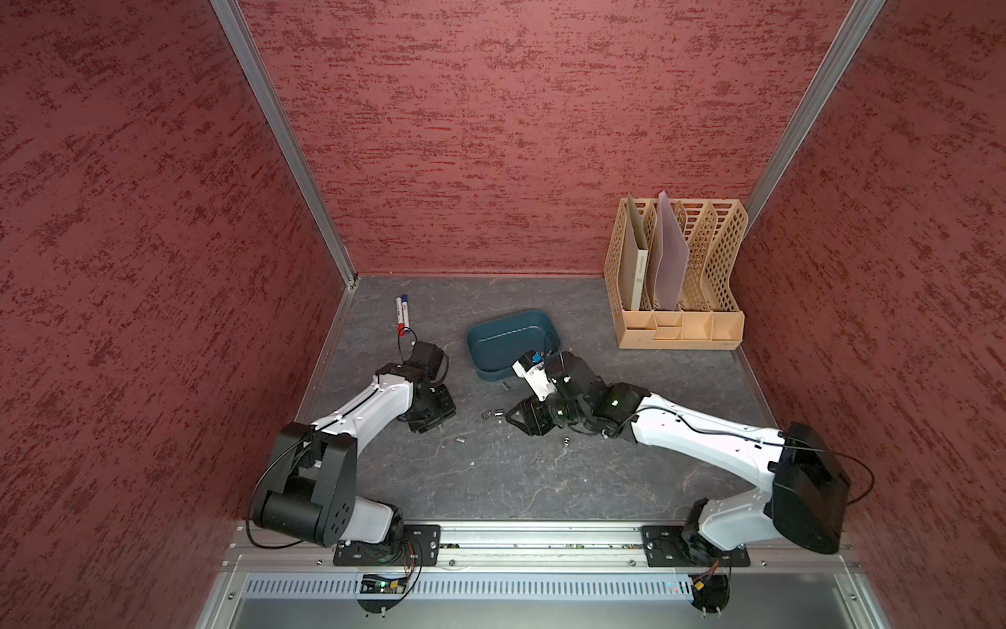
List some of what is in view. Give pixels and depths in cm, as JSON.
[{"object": "beige folder in organizer", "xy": [635, 249], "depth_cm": 88.0}, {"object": "beige plastic file organizer", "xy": [711, 317], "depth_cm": 102.1}, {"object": "grey translucent folder", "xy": [669, 267], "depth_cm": 105.0}]
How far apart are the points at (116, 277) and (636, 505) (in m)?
0.980
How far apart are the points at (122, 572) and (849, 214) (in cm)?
138.5
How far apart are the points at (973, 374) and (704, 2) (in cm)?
76.1
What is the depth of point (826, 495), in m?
0.448
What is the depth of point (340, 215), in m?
1.094
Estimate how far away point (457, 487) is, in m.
0.827
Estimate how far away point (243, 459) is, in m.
0.784
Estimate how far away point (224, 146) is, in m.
0.731
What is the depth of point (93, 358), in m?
0.506
